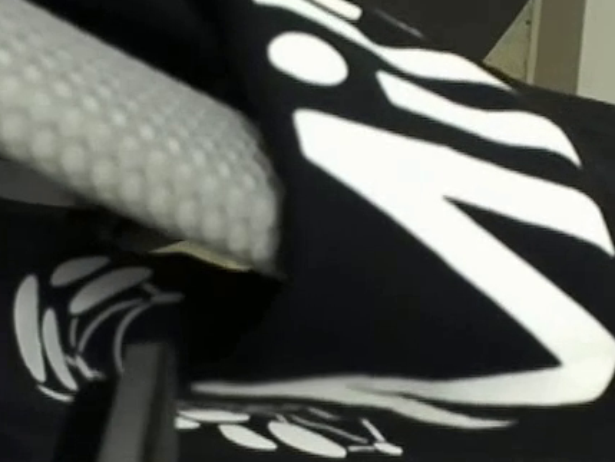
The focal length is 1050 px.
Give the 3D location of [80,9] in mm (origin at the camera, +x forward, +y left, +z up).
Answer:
(166, 36, 35)

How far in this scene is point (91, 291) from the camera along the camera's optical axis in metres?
0.219

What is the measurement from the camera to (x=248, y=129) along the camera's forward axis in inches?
5.89

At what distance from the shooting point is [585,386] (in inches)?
6.44

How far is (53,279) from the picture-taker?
239mm

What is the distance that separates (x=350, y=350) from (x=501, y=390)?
2.6 cm

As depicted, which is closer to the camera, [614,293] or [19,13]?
[19,13]

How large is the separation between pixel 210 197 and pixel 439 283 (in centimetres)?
3.5

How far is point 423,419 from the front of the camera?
194mm

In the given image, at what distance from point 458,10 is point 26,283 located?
0.476 m

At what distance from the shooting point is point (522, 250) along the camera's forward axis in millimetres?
155

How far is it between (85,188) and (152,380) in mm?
28

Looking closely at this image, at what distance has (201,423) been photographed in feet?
0.868

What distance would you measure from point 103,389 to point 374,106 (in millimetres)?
56

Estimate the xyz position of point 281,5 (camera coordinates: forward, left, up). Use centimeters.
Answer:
(16.5, 0.4, 3.5)

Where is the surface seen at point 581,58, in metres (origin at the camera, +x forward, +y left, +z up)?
(1.526, -0.388, 0.245)

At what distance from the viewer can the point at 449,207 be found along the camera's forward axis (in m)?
0.150

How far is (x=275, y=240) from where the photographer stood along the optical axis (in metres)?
0.144

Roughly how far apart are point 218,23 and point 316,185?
3.7 centimetres
